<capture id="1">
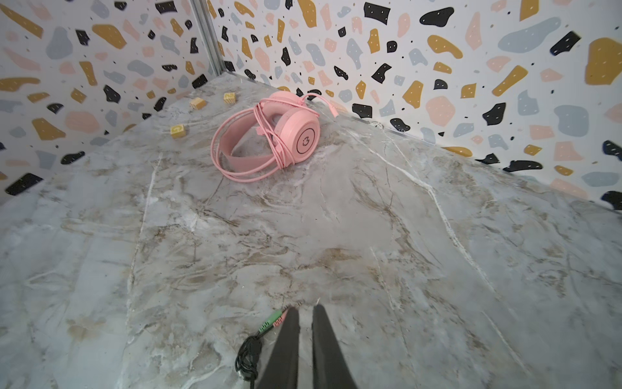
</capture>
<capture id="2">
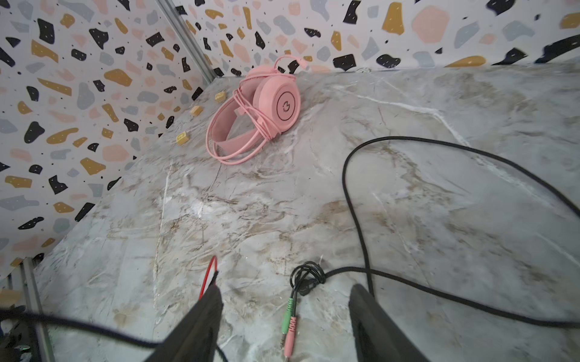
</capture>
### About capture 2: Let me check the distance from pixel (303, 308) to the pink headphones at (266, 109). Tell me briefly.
Somewhere around 29.9 cm.

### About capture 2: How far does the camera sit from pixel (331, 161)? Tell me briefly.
Estimated at 34.8 cm.

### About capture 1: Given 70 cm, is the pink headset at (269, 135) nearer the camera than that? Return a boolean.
true

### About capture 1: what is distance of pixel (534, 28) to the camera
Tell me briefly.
I'd say 32.3 cm.

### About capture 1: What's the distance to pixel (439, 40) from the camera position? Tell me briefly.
Around 39.4 cm.

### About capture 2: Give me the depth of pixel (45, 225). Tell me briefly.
Roughly 53.6 cm from the viewpoint.

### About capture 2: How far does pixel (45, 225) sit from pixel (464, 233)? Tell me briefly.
That's roughly 88.9 cm.

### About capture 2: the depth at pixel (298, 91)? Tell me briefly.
Maybe 40.5 cm.

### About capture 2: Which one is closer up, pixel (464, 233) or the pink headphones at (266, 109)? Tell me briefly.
Pixel (464, 233), by the look of it.

